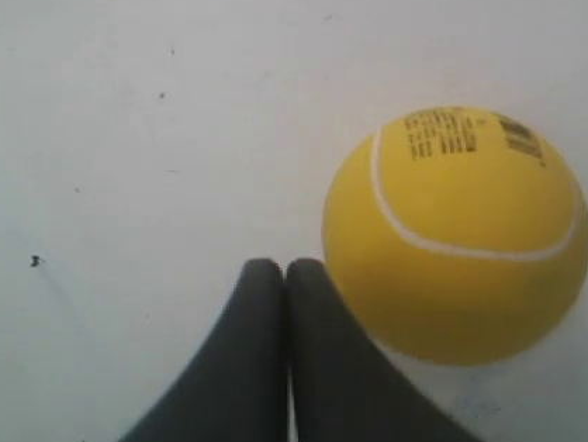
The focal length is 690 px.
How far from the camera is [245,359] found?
0.094 metres

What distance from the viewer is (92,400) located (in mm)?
198

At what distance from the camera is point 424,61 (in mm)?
188

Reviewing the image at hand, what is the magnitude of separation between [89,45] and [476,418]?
148mm

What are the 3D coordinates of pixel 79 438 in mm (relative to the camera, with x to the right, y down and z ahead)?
(-60, 61, 200)

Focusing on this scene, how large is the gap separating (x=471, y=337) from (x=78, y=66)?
125mm

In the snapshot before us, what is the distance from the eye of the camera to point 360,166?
0.148m

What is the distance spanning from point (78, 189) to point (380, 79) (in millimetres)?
89

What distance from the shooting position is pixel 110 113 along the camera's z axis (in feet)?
0.622

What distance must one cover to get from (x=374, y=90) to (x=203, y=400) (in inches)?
4.85

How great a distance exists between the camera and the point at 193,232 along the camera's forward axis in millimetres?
193

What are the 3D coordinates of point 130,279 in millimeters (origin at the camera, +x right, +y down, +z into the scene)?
(-46, 16, 195)

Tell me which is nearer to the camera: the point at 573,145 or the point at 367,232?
the point at 367,232

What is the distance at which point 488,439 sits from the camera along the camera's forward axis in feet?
0.653

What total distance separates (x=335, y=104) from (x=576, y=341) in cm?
9.2

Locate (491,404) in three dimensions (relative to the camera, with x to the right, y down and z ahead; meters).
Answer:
(0.054, 0.050, 0.198)

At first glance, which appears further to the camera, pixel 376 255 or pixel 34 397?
pixel 34 397

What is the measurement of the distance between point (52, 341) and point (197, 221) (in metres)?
0.053

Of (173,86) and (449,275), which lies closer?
(449,275)

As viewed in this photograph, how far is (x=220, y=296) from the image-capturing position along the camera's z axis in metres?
0.195

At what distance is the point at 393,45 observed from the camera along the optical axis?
0.614ft
